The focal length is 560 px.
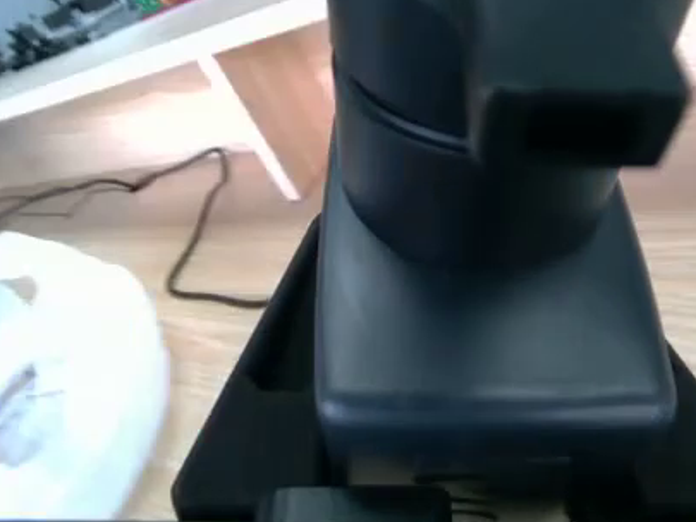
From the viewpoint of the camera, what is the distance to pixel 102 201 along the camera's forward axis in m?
0.85

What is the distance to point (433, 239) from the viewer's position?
0.07m

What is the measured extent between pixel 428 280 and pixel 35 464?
33.5 cm

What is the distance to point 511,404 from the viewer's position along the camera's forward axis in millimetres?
63

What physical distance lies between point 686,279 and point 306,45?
0.41 m

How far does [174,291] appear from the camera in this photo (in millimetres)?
535

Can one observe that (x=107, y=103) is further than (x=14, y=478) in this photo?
Yes

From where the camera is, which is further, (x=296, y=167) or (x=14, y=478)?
(x=296, y=167)

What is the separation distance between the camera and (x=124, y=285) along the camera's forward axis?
421 mm

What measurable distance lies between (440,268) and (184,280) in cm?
50.0

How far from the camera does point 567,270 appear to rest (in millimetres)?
69

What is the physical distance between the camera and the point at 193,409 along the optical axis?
15.62 inches

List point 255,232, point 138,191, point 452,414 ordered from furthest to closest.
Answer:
point 138,191 → point 255,232 → point 452,414

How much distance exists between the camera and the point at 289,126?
1.813ft

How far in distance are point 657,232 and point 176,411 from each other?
0.34 m

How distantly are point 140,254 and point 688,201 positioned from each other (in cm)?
53.4

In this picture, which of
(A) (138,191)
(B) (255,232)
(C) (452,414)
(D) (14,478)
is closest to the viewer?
(C) (452,414)

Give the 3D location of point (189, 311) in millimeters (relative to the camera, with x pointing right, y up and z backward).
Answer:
(-132, -43, -496)

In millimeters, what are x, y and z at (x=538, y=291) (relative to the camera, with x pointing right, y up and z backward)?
(24, -4, -69)

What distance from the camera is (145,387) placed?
1.241 ft

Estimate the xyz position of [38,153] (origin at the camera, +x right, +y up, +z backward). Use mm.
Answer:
(-522, 184, -1005)

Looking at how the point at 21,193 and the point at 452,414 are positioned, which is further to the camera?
the point at 21,193

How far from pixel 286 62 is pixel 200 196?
21.8cm
